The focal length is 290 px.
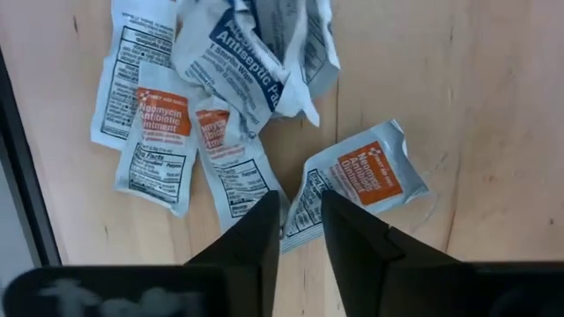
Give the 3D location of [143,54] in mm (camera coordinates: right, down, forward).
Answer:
(-46, -35, 95)

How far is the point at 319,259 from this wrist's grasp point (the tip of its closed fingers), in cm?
2.1

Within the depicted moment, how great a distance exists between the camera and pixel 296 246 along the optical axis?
4.31 inches

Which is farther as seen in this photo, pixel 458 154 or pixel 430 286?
pixel 458 154

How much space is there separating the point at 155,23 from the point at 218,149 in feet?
0.150

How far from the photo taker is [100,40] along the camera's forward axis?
10.6cm

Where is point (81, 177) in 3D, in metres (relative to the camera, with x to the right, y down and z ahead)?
(-0.089, 0.009, 0.126)

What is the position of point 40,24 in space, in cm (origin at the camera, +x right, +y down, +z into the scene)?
(-9.3, -5.2, 11.0)

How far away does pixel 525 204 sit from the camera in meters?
0.089

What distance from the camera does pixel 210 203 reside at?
0.114 metres

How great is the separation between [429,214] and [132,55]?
114 mm

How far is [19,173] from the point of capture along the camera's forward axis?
13.4 centimetres

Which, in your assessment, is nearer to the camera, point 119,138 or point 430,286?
point 430,286

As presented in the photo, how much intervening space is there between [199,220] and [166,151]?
0.108ft

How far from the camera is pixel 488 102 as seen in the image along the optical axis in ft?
0.276

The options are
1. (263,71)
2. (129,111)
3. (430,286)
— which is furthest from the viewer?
(129,111)

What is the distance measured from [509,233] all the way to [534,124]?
3.6cm

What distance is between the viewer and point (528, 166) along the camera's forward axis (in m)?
0.086

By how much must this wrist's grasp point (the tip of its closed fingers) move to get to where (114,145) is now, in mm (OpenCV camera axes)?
(-76, -23, 3)

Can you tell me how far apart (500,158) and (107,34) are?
140 mm

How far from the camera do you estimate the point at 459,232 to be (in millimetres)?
96

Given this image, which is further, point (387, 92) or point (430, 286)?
point (387, 92)

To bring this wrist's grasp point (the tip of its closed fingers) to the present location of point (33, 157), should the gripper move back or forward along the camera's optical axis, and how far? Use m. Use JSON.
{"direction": "forward", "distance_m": 0.020}

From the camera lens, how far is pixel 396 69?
0.087 meters

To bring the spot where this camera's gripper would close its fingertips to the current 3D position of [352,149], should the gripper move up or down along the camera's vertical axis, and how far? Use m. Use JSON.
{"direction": "up", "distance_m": 0.021}

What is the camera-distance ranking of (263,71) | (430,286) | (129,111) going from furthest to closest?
(129,111) → (263,71) → (430,286)
